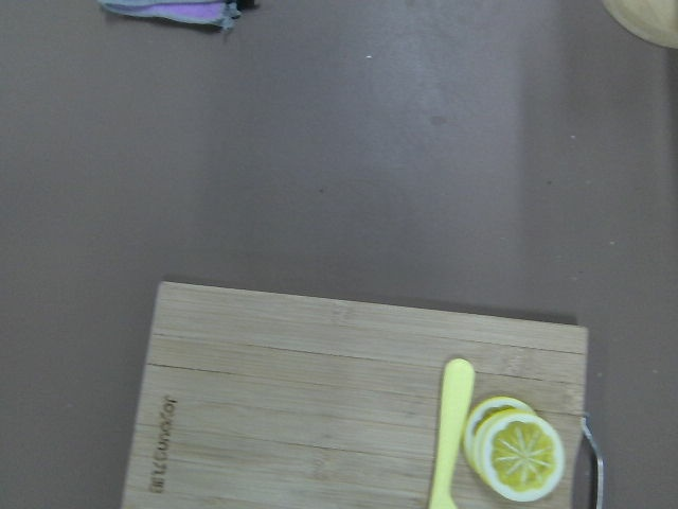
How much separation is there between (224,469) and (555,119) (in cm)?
38.0

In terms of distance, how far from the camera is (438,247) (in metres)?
0.394

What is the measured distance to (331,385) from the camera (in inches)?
14.45

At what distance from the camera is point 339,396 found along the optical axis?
0.366 meters

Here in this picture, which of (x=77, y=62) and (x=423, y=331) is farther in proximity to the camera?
(x=77, y=62)

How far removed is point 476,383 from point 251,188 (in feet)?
0.767

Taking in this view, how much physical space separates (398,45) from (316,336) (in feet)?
0.835

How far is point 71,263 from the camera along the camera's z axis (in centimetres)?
40.2

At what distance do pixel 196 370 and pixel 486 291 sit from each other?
23.4 centimetres

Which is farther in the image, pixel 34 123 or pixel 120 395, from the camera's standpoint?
pixel 34 123

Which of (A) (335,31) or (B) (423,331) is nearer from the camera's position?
(B) (423,331)

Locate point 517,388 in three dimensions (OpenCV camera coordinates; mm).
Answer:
(131, 100, 361)

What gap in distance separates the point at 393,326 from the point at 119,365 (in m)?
0.220

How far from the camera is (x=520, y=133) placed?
0.404 m

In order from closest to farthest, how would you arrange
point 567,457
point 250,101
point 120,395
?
point 567,457
point 120,395
point 250,101

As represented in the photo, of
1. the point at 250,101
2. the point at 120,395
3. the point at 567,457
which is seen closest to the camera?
the point at 567,457

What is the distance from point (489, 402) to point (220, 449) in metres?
0.200

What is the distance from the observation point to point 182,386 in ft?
1.218

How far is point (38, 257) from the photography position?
0.404m

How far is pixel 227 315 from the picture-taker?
0.378 meters

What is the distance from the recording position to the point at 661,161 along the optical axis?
39.7cm

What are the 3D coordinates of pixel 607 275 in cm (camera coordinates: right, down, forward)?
(21.1, 1.8, 38.7)

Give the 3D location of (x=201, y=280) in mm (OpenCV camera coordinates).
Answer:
(-112, 22, 397)
